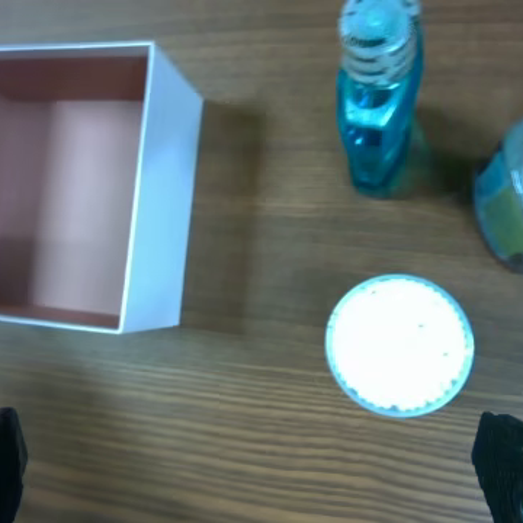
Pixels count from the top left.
**Is the slim bottle more than 10 inches distant from the gripper fingertips along a straight line?**
Nope.

**which way does the slim bottle move in the image to get to the round jar, up or down?**
Down.

**As pictured, are the gripper fingers to the right or the left of the round jar?**
Left.

**After the gripper moves 10 inches in its pointing direction, are the fingertips beyond the point level with the round jar?**
Yep.

